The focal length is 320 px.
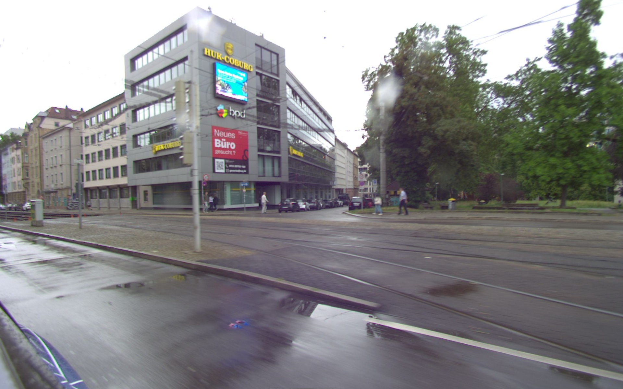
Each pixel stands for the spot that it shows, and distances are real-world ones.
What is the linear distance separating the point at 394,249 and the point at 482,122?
3648cm

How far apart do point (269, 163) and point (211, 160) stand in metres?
8.55

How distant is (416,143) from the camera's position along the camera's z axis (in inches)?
1120

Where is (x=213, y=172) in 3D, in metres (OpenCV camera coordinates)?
(-9.07, -1.95, 31.48)

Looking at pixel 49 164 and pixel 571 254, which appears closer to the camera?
pixel 571 254

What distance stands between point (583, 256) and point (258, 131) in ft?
106

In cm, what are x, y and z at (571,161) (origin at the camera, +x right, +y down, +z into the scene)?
(1695, -198, 2069)

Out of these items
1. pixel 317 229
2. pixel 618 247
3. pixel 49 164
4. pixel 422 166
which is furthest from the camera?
pixel 49 164

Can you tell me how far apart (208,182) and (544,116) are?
26.9 m

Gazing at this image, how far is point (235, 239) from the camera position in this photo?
12.4 meters

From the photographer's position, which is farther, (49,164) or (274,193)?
(49,164)

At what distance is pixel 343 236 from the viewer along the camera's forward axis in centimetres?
1313

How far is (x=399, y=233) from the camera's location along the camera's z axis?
46.5ft

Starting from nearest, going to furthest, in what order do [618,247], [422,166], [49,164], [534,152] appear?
[618,247]
[534,152]
[422,166]
[49,164]

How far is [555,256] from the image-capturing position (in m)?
7.87

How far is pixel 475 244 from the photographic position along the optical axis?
1089 centimetres

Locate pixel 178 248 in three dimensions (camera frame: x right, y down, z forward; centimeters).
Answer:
(-405, 169, 1023)

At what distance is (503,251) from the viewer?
28.9 feet

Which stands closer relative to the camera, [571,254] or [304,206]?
[571,254]

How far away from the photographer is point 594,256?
307 inches

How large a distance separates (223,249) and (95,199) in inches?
2308

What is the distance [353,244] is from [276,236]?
13.0ft

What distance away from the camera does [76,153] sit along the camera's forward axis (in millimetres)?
60403
